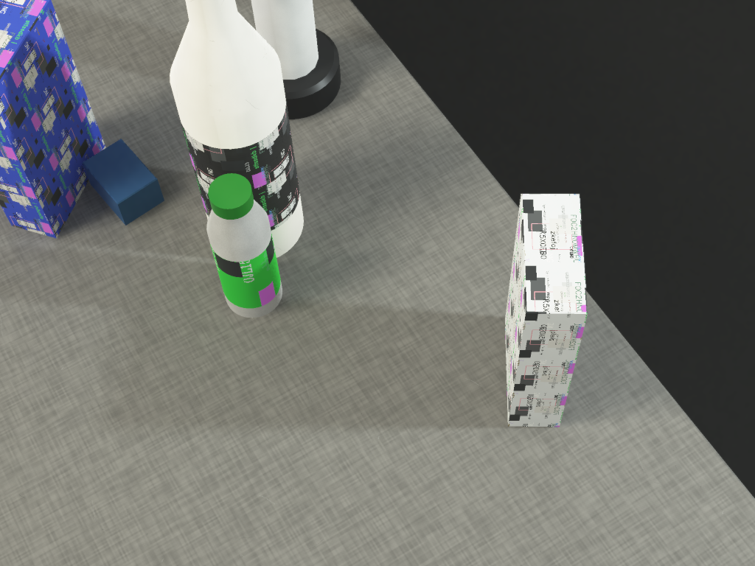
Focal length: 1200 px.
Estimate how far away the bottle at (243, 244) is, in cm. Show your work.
Physical size ≈ 4.4 cm
Edges: (212, 252), (272, 238)
Size in pixels = √((272 - 212)² + (252 - 238)²) = 62 px
Distance = focal length × physical size / size in pixels = 1200 × 4.4 / 62 = 85.2 cm
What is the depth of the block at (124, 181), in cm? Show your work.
Physical size ≈ 6.2 cm
Edges: (99, 152), (148, 210)
Size in pixels = √((148 - 99)² + (210 - 152)²) = 76 px
Distance = focal length × physical size / size in pixels = 1200 × 6.2 / 76 = 97.9 cm
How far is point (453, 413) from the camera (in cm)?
88.4
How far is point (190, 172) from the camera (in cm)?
100.3
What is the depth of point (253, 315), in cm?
92.7
